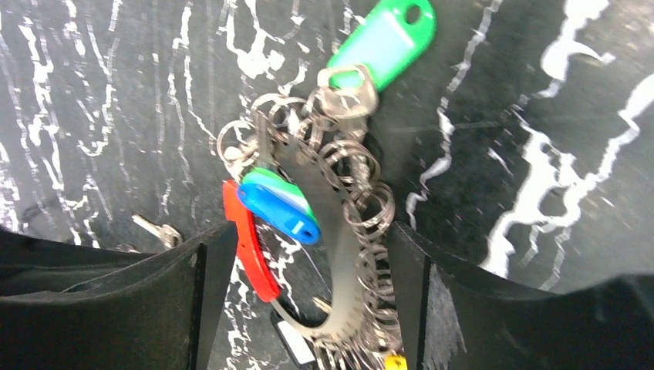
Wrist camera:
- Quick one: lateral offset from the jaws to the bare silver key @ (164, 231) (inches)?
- Roughly 4.4 in to the left.
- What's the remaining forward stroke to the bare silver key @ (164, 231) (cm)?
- It's 5.2 cm.
